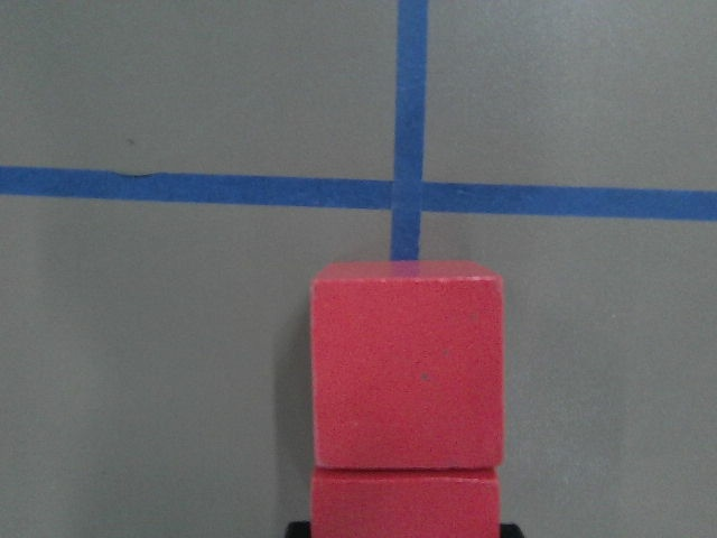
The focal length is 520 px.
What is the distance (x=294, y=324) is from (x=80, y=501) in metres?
0.108

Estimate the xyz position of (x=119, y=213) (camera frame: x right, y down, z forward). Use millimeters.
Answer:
(-85, -19, 184)

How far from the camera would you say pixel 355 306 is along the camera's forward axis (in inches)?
5.27

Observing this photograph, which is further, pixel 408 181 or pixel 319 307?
pixel 408 181

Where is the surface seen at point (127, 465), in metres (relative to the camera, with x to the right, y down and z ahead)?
(-0.087, 0.074, 0.193)

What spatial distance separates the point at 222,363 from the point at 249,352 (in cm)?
1.1

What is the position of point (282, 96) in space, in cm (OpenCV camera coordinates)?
(-2.6, -5.8, 17.7)

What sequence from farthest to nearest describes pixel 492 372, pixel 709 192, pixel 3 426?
pixel 3 426, pixel 709 192, pixel 492 372

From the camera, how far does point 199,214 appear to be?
0.599ft

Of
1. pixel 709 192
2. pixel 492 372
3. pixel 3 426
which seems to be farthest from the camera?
pixel 3 426

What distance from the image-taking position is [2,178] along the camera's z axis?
0.185 m

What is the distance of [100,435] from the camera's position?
0.633 feet

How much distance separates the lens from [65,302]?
0.618 feet

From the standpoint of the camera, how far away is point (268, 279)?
18.4 cm

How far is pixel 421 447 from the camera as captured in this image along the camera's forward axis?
135 millimetres

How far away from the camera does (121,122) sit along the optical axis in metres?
0.181

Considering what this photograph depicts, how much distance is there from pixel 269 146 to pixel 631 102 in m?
0.123

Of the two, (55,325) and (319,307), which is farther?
(55,325)

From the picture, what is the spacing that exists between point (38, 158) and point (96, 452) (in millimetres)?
110

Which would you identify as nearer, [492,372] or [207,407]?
[492,372]

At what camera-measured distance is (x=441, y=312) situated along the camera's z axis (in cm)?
13.2

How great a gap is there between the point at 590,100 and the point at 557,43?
0.022 meters

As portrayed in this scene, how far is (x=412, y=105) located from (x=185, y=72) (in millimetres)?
79
